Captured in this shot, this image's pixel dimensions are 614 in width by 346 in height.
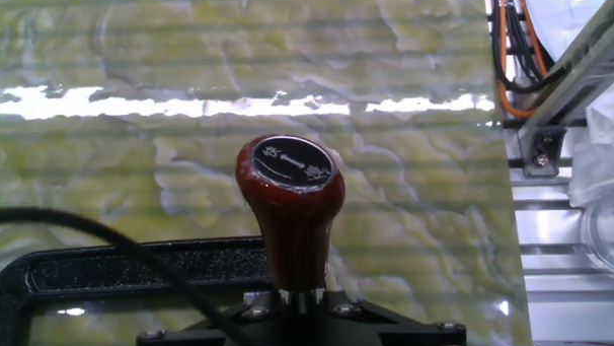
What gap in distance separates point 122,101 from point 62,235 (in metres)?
0.14

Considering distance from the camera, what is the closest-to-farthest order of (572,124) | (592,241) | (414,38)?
(592,241) < (572,124) < (414,38)

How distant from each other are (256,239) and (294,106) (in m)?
0.14

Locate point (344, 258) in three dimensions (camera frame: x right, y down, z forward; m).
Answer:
(0.034, 0.075, 0.405)

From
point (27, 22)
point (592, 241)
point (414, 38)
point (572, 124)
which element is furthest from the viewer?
point (27, 22)

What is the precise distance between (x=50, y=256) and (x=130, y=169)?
101 mm

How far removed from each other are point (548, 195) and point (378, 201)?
15.2 centimetres

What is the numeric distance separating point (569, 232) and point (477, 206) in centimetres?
8.0

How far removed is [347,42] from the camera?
0.47 meters

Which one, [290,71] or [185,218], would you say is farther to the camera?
[290,71]

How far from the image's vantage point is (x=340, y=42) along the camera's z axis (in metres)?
0.47

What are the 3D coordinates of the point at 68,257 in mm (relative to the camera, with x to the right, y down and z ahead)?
(-209, 74, 405)

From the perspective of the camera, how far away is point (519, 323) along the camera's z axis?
1.243 feet

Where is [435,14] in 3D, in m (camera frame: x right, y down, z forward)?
(0.133, -0.164, 0.477)

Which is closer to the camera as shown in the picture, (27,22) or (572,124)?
(572,124)

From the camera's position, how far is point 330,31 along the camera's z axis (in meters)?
0.48

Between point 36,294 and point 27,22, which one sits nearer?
point 36,294

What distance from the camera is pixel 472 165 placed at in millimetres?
424

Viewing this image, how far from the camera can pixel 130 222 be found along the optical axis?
0.43m

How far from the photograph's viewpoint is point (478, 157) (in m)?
0.43

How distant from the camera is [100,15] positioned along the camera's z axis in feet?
1.64

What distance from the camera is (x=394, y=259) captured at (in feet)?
1.32

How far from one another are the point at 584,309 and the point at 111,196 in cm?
42.8
